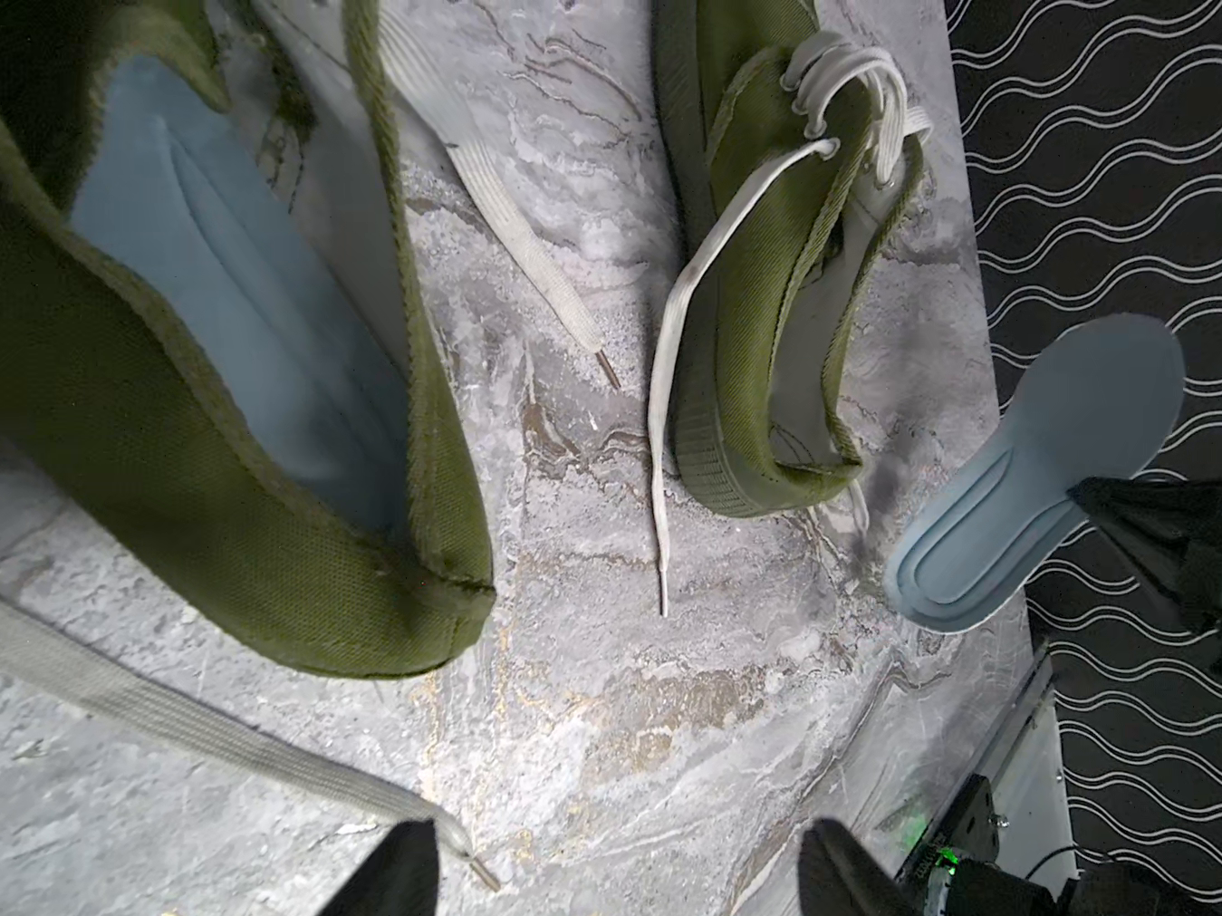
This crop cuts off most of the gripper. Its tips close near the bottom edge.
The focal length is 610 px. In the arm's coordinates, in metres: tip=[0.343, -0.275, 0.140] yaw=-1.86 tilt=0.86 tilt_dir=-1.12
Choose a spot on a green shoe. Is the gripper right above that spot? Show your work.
Green shoe: at (795, 160)
Spot straight below the gripper: (358, 710)
Error right in the picture ≈ 0.126 m
Error up in the picture ≈ 0.183 m
Picture right, in the arm's axes = (cos(yaw), sin(yaw)) = (cos(-1.86), sin(-1.86)) = (-0.285, -0.958)
Picture up, in the arm's axes = (-sin(yaw), cos(yaw)) = (0.958, -0.285)
Move = error right × picture right + error up × picture up = 0.126 × (-0.285, -0.958) + 0.183 × (0.958, -0.285) = (0.139, -0.173) m
New position = tip + move = (0.343, -0.275) + (0.139, -0.173) = (0.482, -0.448) m
Distance to move = √(0.139² + (-0.173)²) = 0.222 m
Lined up (within 0.02 m)? 0.222 ≥ 0.02, so no
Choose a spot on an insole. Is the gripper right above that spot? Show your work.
Insole: at (983, 545)
Spot straight below the gripper: (358, 710)
Error right in the picture ≈ 0.301 m
Error up in the picture ≈ 0.051 m
Picture right, in the arm's axes = (cos(yaw), sin(yaw)) = (cos(-1.86), sin(-1.86)) = (-0.285, -0.958)
Picture up, in the arm's axes = (-sin(yaw), cos(yaw)) = (0.958, -0.285)
Move = error right × picture right + error up × picture up = 0.301 × (-0.285, -0.958) + 0.051 × (0.958, -0.285) = (-0.037, -0.303) m
New position = tip + move = (0.343, -0.275) + (-0.037, -0.303) = (0.306, -0.578) m
Distance to move = √((-0.037)² + (-0.303)²) = 0.305 m
Lined up (within 0.02 m)? 0.305 ≥ 0.02, so no
